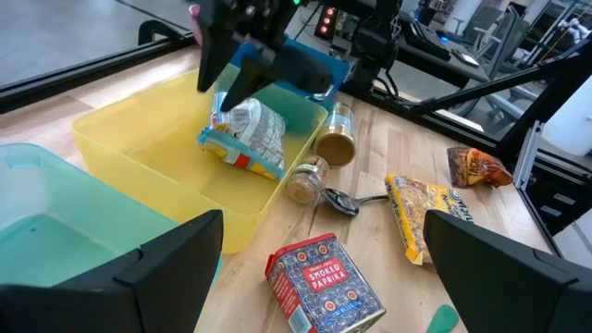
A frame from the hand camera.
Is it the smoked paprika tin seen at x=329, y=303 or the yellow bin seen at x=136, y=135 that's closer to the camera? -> the smoked paprika tin
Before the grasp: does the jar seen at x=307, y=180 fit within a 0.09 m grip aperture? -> yes
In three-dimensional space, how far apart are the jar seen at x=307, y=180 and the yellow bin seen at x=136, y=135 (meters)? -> approximately 0.207 m
